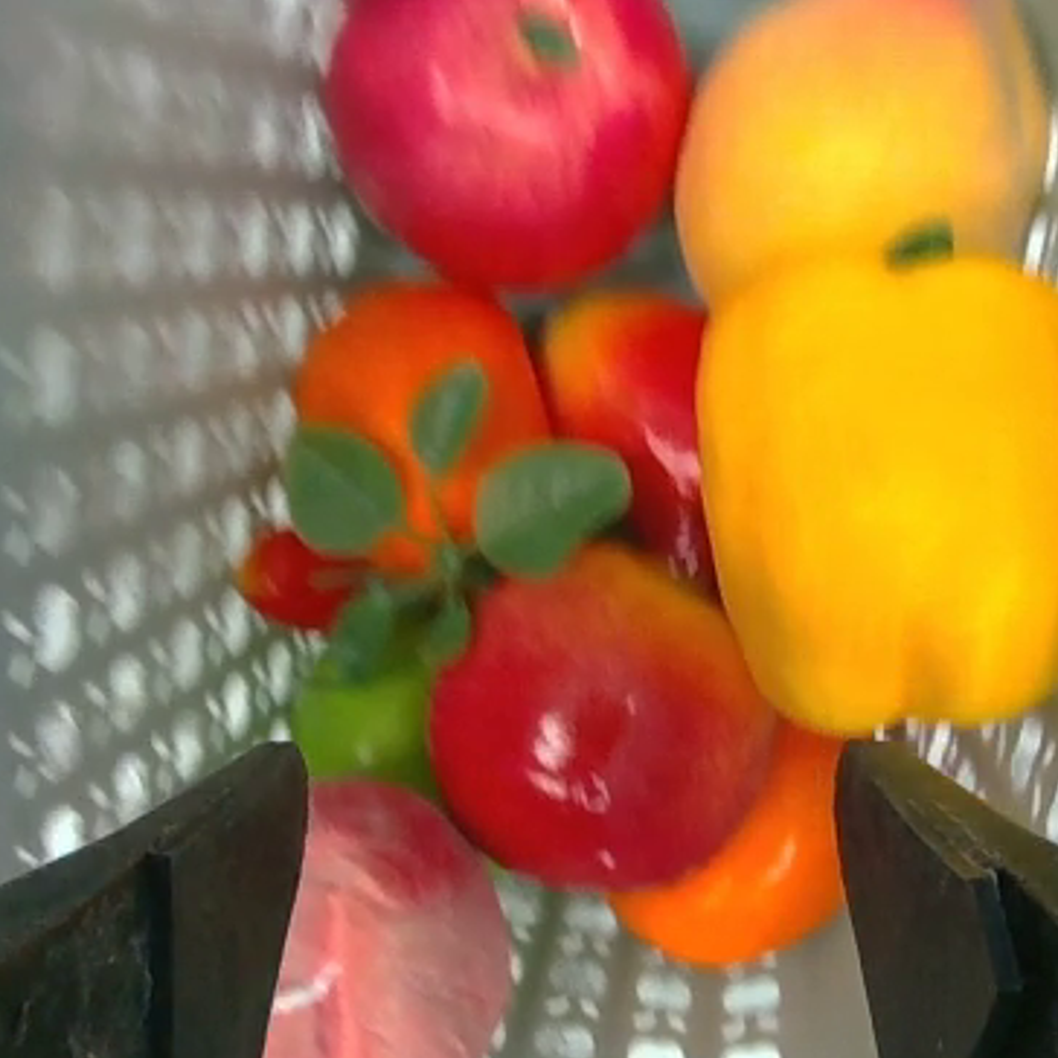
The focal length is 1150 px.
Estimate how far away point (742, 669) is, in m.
0.228
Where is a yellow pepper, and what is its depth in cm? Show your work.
Pixel: (902, 411)
Edge pixels: (890, 257), (927, 718)
Apparent size = √((927 - 890)² + (718 - 257)²) = 462 px
Physical size ≈ 7.6 cm
Depth = focal length × physical size / apparent size = 1150 × 7.6 / 462 = 18.9 cm
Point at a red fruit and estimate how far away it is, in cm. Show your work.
Pixel: (510, 82)
Edge pixels: (324, 101), (687, 101)
Apparent size = 687 - 324 = 363 px
Physical size ≈ 7.6 cm
Depth = focal length × physical size / apparent size = 1150 × 7.6 / 363 = 24.1 cm
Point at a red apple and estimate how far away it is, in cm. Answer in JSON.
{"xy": [620, 350], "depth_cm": 25.7}
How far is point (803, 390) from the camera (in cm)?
18.4
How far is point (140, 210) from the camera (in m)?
0.193
